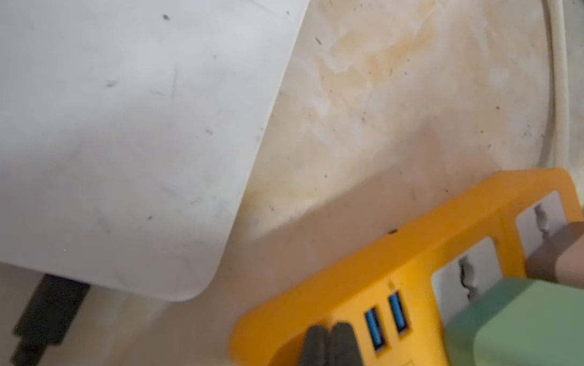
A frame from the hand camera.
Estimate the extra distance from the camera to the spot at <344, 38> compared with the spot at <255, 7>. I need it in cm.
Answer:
3.1 centimetres.
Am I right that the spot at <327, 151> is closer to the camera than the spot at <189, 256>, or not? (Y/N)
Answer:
N.
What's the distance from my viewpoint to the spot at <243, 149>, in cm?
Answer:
11.3 centimetres.
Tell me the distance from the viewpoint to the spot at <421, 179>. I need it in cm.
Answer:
16.0 centimetres.
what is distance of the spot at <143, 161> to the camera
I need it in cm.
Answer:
10.3 centimetres.
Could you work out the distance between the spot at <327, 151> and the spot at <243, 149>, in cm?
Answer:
4.1 centimetres.
